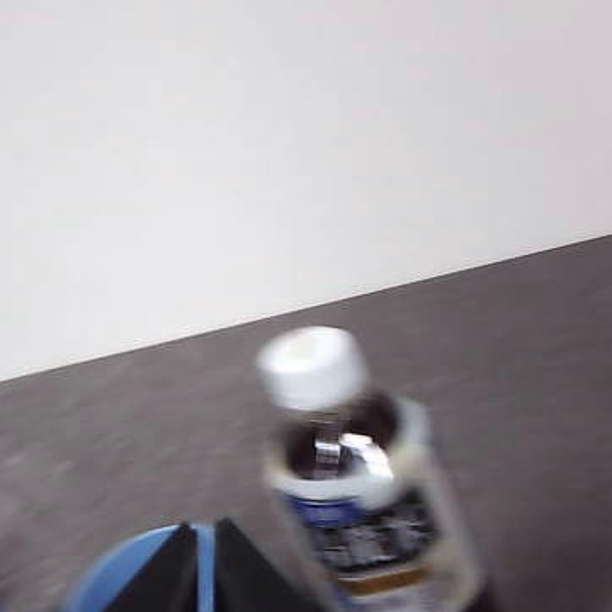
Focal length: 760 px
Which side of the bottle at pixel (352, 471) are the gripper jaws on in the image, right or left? left
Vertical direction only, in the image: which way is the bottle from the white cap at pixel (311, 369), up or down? down
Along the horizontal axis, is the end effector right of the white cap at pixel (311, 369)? no
